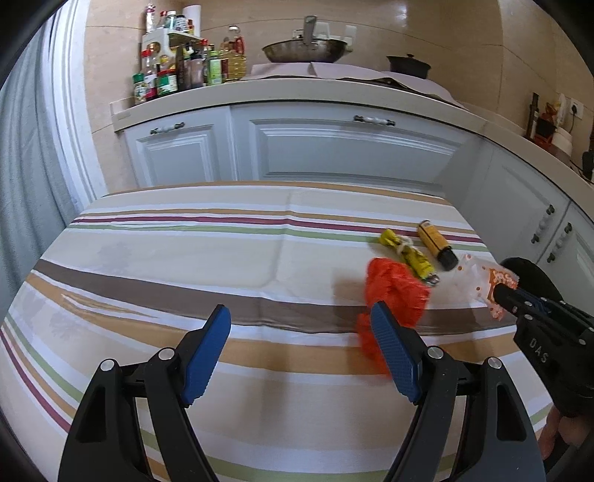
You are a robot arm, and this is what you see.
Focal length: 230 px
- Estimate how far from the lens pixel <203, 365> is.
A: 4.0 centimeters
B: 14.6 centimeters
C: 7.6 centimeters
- C: 7.6 centimeters
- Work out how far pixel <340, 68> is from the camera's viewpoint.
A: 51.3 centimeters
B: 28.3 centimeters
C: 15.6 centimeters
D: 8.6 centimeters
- A: 51.3 centimeters
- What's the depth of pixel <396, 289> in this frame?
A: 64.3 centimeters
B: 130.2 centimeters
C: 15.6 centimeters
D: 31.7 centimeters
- C: 15.6 centimeters
